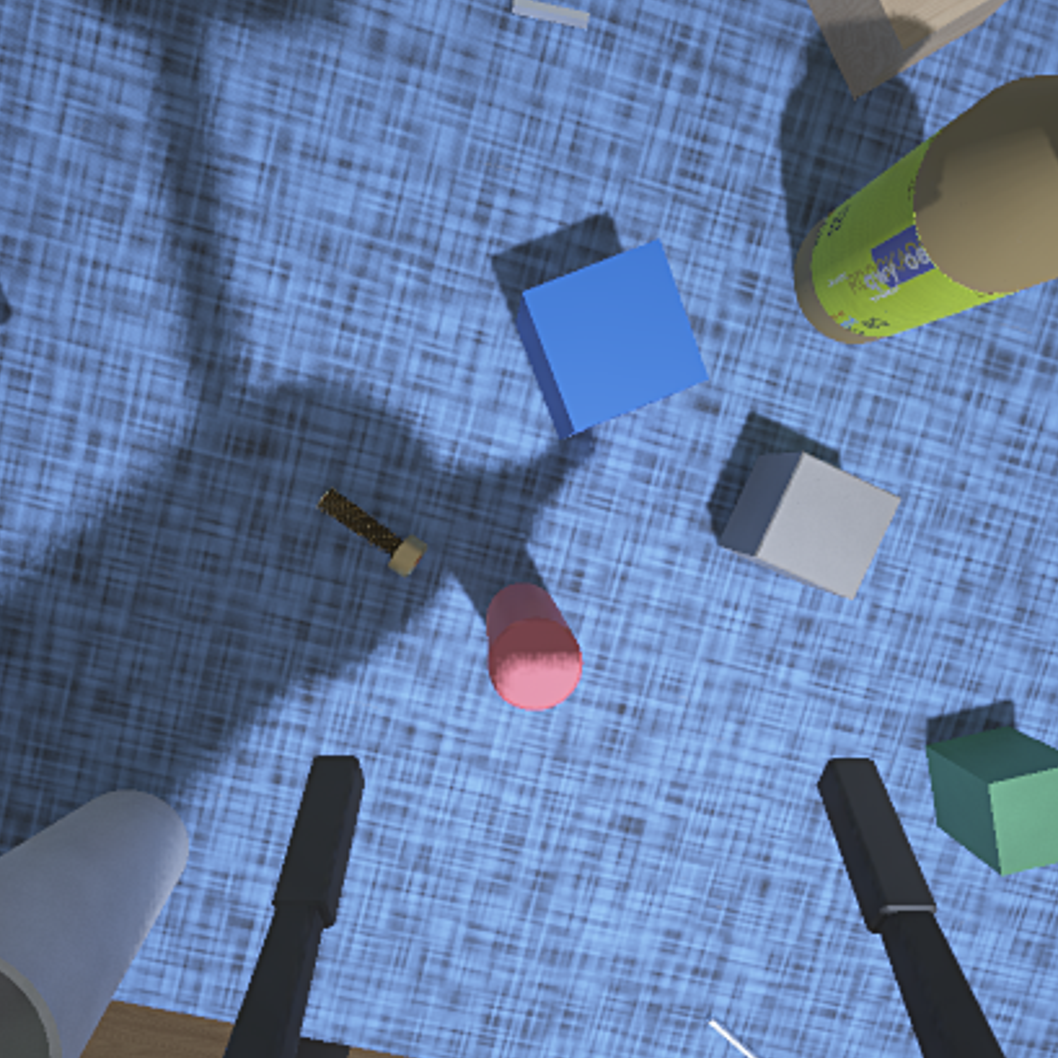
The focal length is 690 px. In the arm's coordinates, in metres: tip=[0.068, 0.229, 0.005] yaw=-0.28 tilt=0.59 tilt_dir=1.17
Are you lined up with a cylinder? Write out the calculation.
Cylinder: at (531, 647)
Going straight down, the gripper lands at: (549, 659)
Error right in the picture ≈ -0.006 m
Error up in the picture ≈ 0.003 m
Picture right, in the arm's axes = (cos(yaw), sin(yaw)) = (cos(-0.28), sin(-0.28)) = (0.961, -0.276)
Picture up, in the arm's axes = (-sin(yaw), cos(yaw)) = (0.276, 0.961)
Move = error right × picture right + error up × picture up = -0.006 × (0.961, -0.276) + 0.003 × (0.276, 0.961) = (-0.005, 0.005) m
New position = tip + move = (0.068, 0.229) + (-0.005, 0.005) = (0.063, 0.234) m
Distance to move = √((-0.005)² + 0.005²) = 0.007 m
Lined up (within 0.02 m)? 0.007 < 0.02, so yes
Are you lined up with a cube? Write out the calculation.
Cube: at (609, 340)
Going straight down, the gripper lands at: (549, 659)
Error right in the picture ≈ 0.021 m
Error up in the picture ≈ 0.098 m
Picture right, in the arm's axes = (cos(yaw), sin(yaw)) = (cos(-0.28), sin(-0.28)) = (0.961, -0.276)
Picture up, in the arm's axes = (-sin(yaw), cos(yaw)) = (0.276, 0.961)
Move = error right × picture right + error up × picture up = 0.021 × (0.961, -0.276) + 0.098 × (0.276, 0.961) = (0.047, 0.088) m
New position = tip + move = (0.068, 0.229) + (0.047, 0.088) = (0.115, 0.317) m
Distance to move = √(0.047² + 0.088²) = 0.100 m
Lined up (within 0.02 m)? 0.100 ≥ 0.02, so no
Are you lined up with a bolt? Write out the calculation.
Bolt: at (373, 531)
Going straight down, the gripper lands at: (549, 659)
Error right in the picture ≈ -0.061 m
Error up in the picture ≈ 0.035 m
Picture right, in the arm's axes = (cos(yaw), sin(yaw)) = (cos(-0.28), sin(-0.28)) = (0.961, -0.276)
Picture up, in the arm's axes = (-sin(yaw), cos(yaw)) = (0.276, 0.961)
Move = error right × picture right + error up × picture up = -0.061 × (0.961, -0.276) + 0.035 × (0.276, 0.961) = (-0.049, 0.050) m
New position = tip + move = (0.068, 0.229) + (-0.049, 0.050) = (0.019, 0.279) m
Distance to move = √((-0.049)² + 0.050²) = 0.070 m
Lined up (within 0.02 m)? 0.070 ≥ 0.02, so no
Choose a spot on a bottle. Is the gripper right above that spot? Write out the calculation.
Bottle: at (1023, 187)
Going straight down, the gripper lands at: (549, 659)
Error right in the picture ≈ 0.112 m
Error up in the picture ≈ 0.124 m
Picture right, in the arm's axes = (cos(yaw), sin(yaw)) = (cos(-0.28), sin(-0.28)) = (0.961, -0.276)
Picture up, in the arm's axes = (-sin(yaw), cos(yaw)) = (0.276, 0.961)
Move = error right × picture right + error up × picture up = 0.112 × (0.961, -0.276) + 0.124 × (0.276, 0.961) = (0.142, 0.088) m
New position = tip + move = (0.068, 0.229) + (0.142, 0.088) = (0.210, 0.317) m
Distance to move = √(0.142² + 0.088²) = 0.167 m
Lined up (within 0.02 m)? 0.167 ≥ 0.02, so no
